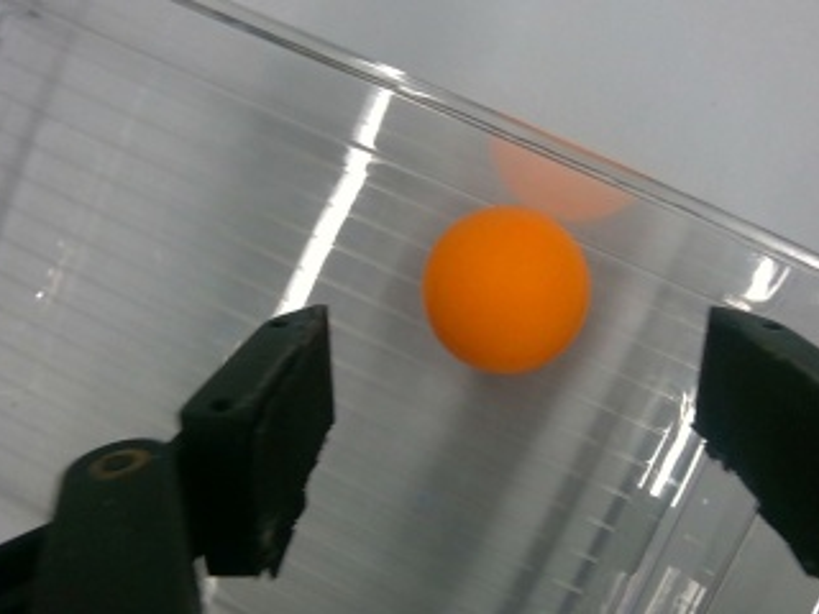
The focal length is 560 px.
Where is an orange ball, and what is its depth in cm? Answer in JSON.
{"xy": [508, 272], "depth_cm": 12.2}
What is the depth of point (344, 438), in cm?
17.1
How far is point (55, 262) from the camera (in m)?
0.178
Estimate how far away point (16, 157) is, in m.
0.178
